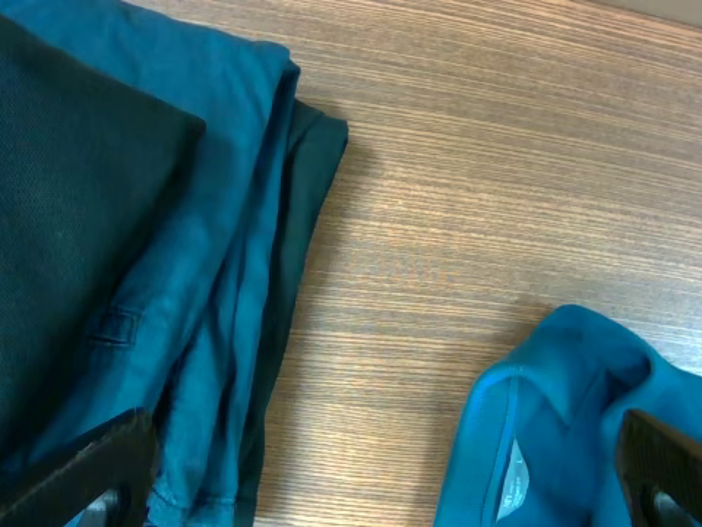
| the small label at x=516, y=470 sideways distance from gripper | Right by 7.4 centimetres. |
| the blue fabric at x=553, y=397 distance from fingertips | 18.6 centimetres. |
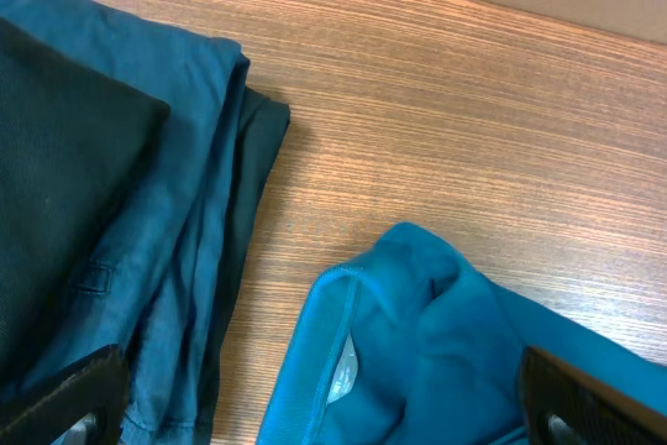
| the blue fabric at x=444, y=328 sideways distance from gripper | Right by 7.9 centimetres. |
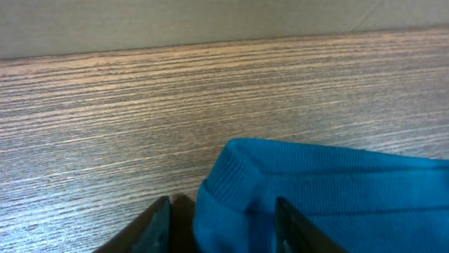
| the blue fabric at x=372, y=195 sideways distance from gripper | Right by 7.0 centimetres. |
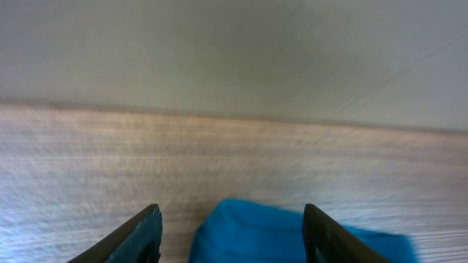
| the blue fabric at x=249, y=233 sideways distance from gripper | Right by 1.1 centimetres. |
